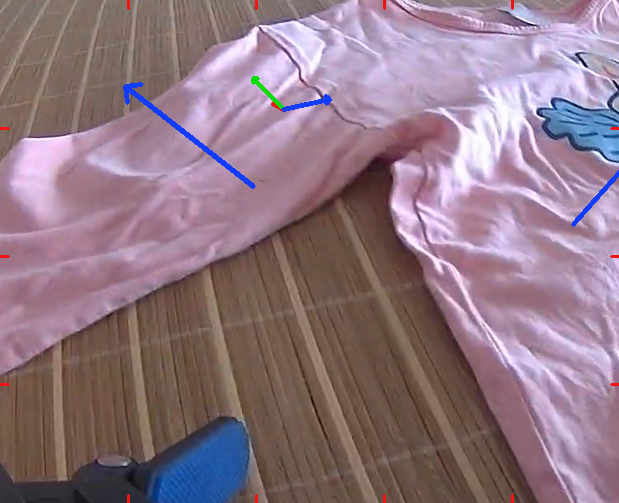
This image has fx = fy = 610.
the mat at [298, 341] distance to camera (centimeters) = 18.1
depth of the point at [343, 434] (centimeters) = 15.6
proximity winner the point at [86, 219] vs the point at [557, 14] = point at [86, 219]
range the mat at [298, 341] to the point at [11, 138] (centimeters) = 20.0
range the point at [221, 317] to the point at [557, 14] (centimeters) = 34.1
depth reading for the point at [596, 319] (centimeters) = 17.4
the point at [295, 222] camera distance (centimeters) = 22.4
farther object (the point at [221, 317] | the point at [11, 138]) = point at [11, 138]
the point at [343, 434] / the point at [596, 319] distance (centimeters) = 8.6
